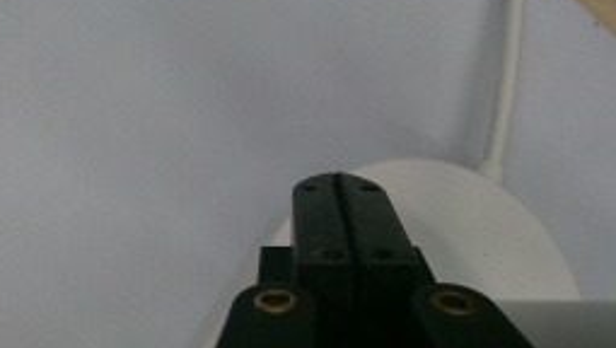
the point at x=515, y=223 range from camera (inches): 6.4
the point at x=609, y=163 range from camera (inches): 8.2
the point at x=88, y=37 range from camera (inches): 6.5
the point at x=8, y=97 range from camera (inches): 6.1
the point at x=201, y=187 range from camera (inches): 6.5
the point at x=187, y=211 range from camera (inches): 6.4
